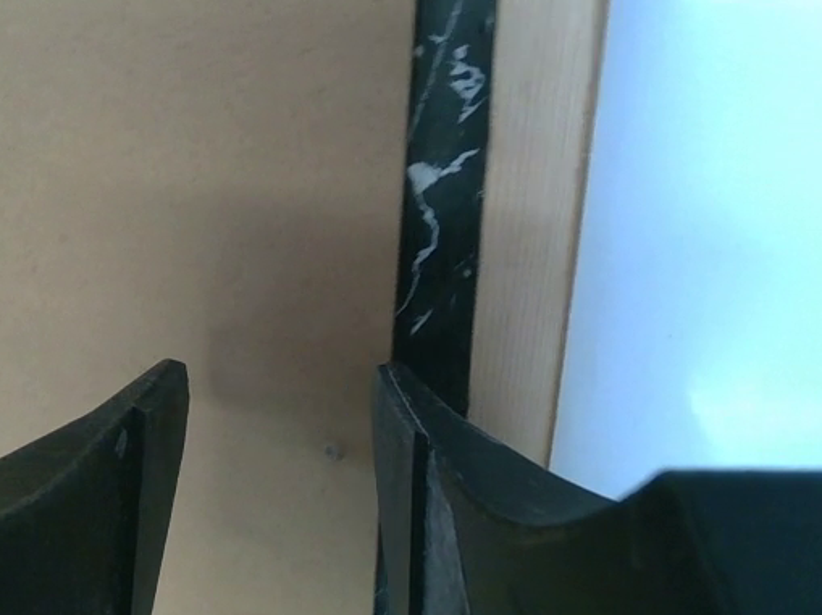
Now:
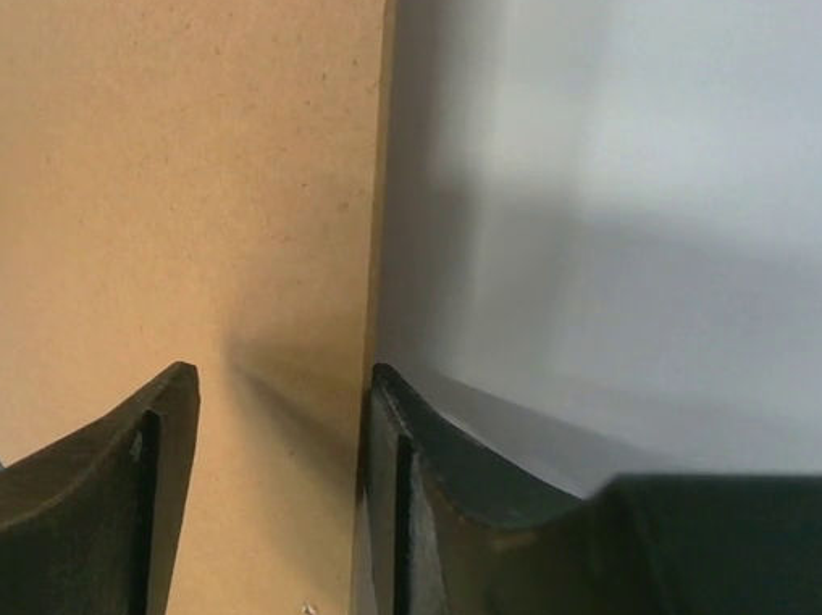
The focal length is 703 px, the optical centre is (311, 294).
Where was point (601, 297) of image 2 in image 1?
out of view
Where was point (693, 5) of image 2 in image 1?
out of view
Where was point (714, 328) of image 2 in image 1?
out of view
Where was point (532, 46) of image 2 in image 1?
out of view
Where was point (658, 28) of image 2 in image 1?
out of view
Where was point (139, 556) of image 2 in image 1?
on the gripper
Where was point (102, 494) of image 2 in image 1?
on the gripper
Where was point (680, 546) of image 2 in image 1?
on the gripper
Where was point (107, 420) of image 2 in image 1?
on the gripper
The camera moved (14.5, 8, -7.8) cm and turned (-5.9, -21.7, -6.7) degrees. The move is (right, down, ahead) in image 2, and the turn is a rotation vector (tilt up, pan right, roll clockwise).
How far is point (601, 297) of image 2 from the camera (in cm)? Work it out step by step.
Same point in image 1: out of view, so can't triangulate
Depth by eye ≈ 12.6 cm
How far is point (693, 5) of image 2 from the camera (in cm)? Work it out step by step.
Same point in image 1: out of view, so can't triangulate
Depth by eye ≈ 10.2 cm
